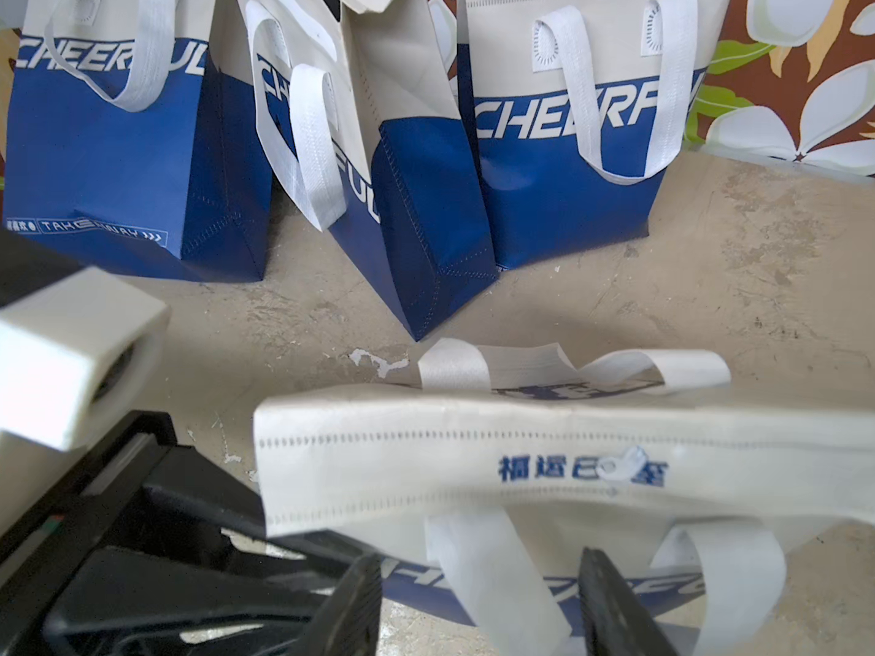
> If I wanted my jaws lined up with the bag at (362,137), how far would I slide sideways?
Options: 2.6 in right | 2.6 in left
2.6 in left
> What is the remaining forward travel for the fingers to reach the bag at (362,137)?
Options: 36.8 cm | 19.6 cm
19.6 cm
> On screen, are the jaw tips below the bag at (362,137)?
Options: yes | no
yes
